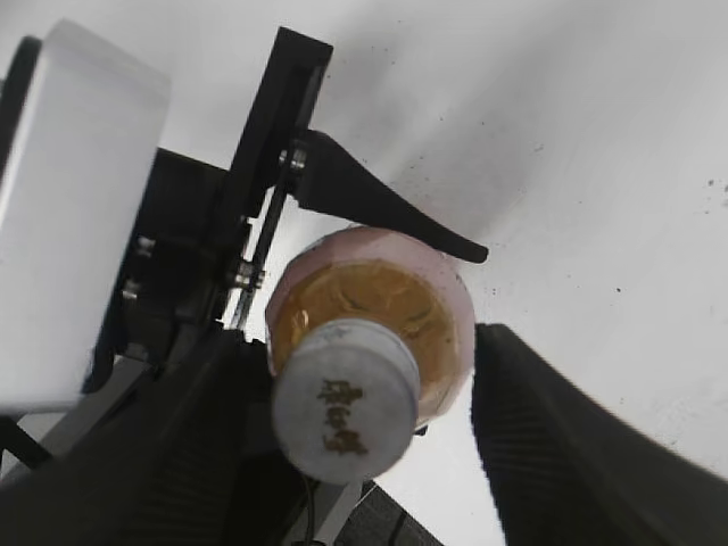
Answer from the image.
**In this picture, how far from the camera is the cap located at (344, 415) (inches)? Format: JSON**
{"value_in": 4.4}

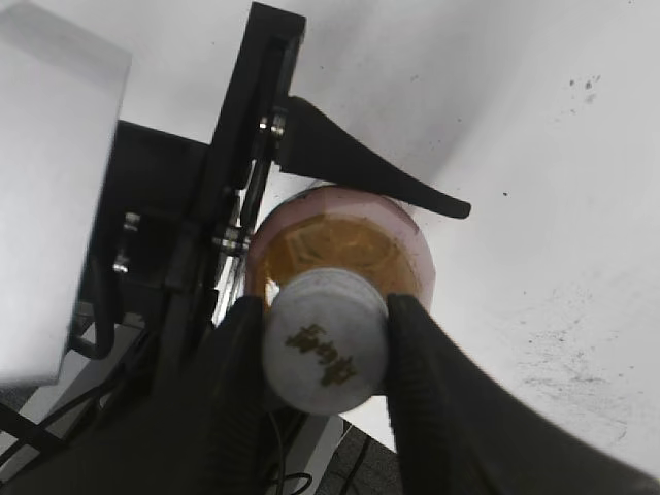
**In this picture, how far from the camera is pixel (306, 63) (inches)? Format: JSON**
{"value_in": 12.0}

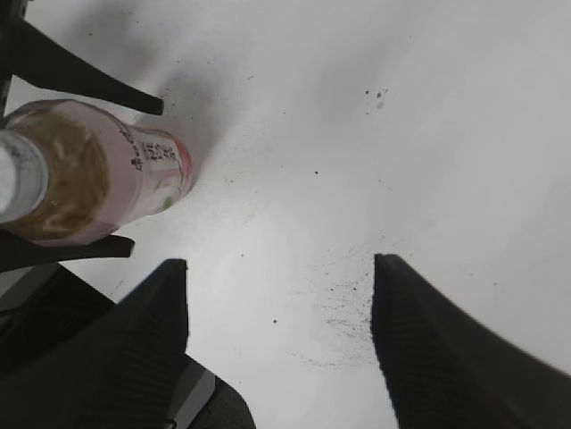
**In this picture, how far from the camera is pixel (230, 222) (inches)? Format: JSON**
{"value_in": 13.7}

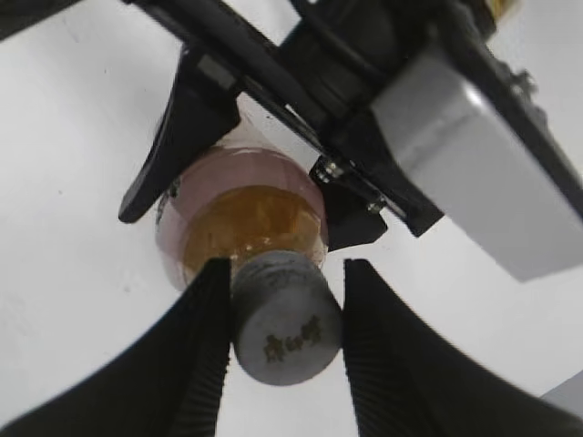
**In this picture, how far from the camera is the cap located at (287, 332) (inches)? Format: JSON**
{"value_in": 4.4}

